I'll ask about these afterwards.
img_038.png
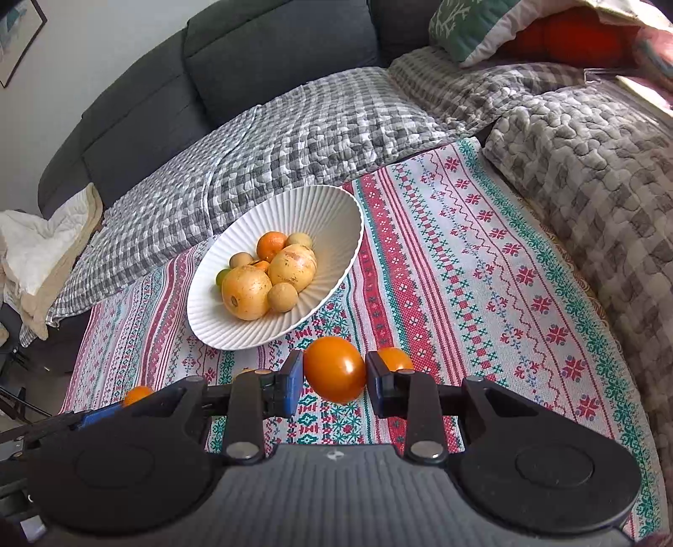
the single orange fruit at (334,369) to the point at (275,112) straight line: 71cm.
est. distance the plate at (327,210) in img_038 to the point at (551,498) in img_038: 32cm.
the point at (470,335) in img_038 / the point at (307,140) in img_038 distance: 35cm.
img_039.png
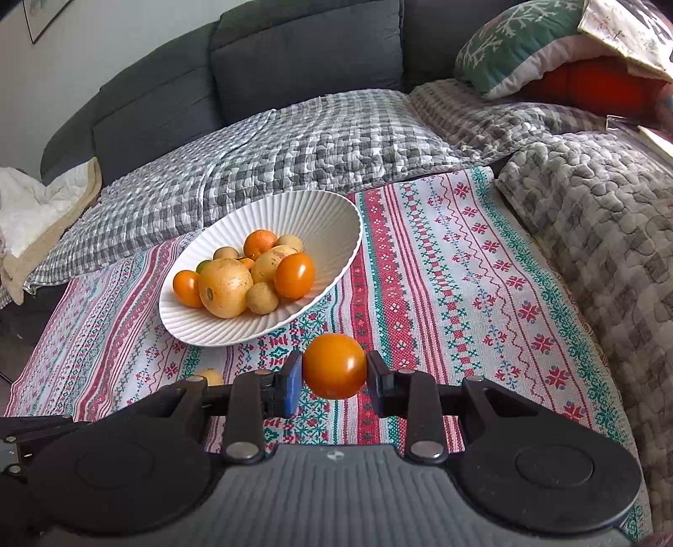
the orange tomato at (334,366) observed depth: 12cm.
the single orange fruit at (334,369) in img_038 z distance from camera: 13cm.
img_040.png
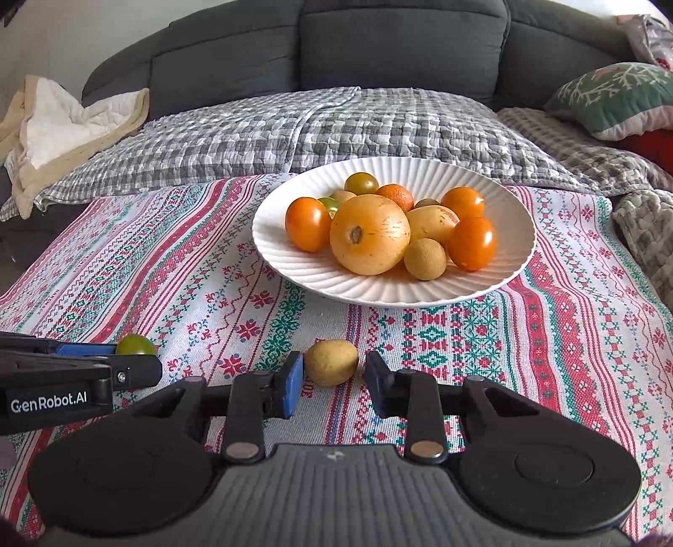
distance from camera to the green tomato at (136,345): 15cm.
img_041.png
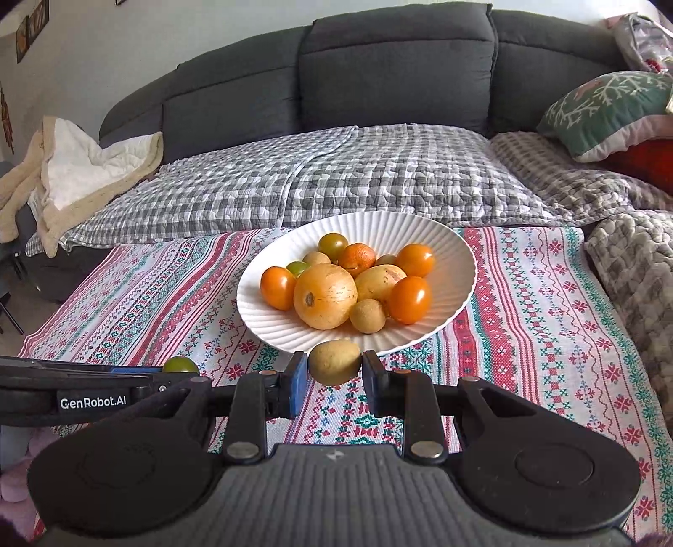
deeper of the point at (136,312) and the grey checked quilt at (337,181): The grey checked quilt at (337,181).
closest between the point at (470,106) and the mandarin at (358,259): The mandarin at (358,259).
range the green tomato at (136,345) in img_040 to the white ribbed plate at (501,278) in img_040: 21cm.
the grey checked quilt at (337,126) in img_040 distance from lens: 37cm.
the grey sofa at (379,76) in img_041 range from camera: 71cm.
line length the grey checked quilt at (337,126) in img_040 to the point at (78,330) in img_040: 37cm.
